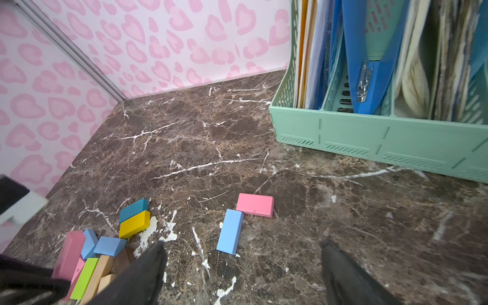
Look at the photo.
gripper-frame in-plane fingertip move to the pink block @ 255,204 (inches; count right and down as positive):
(0.8, 4.4)
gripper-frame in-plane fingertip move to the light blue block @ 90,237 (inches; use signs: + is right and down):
(-13.0, 9.0)
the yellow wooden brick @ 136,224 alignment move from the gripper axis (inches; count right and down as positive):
(-8.5, 7.4)
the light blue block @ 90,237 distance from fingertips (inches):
17.4
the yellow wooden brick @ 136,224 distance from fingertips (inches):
13.4
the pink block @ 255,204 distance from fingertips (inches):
7.6
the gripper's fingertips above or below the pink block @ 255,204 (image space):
below
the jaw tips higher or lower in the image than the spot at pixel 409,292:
higher
